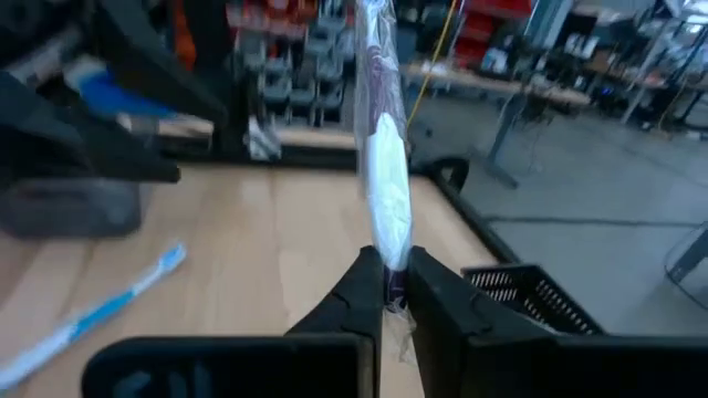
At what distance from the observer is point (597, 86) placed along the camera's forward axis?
5.194 metres

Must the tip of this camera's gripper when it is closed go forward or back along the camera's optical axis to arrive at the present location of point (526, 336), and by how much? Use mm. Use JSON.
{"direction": "back", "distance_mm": 53}

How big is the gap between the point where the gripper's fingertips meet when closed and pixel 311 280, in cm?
30.5

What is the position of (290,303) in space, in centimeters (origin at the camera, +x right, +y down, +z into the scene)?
(-6.8, 10.4, 36.5)

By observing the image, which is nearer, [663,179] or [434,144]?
[434,144]

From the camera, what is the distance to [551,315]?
39.1cm

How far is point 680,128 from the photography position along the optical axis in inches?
192.67

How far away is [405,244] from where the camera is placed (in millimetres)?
101

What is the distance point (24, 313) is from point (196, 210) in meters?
0.197

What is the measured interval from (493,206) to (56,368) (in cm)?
257.4

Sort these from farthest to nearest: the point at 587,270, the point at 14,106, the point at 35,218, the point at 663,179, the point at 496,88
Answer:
the point at 663,179 → the point at 496,88 → the point at 587,270 → the point at 35,218 → the point at 14,106

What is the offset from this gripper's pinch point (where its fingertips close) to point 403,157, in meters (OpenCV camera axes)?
(0.005, -0.033, 0.010)

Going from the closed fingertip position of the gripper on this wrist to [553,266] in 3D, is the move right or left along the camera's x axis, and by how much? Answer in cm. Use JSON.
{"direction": "right", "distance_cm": 111.2}

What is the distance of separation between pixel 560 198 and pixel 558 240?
73.2cm

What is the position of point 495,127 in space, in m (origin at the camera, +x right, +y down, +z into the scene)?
(1.619, -0.870, 4.181)

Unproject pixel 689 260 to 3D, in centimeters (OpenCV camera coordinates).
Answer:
(203.2, 35.9, 215.9)

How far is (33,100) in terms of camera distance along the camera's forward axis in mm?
140

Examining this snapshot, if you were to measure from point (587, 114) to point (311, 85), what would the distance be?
5166mm

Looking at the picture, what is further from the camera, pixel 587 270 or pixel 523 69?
pixel 523 69

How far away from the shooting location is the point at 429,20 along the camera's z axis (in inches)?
107.98

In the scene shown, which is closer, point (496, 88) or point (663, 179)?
point (496, 88)

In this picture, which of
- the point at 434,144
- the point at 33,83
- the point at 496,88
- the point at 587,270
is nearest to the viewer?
the point at 33,83

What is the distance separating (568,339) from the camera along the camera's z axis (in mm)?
35

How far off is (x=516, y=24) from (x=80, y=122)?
552.7 cm

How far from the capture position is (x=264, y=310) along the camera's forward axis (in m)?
0.352

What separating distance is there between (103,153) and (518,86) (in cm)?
268.6

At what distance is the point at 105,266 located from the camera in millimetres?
355
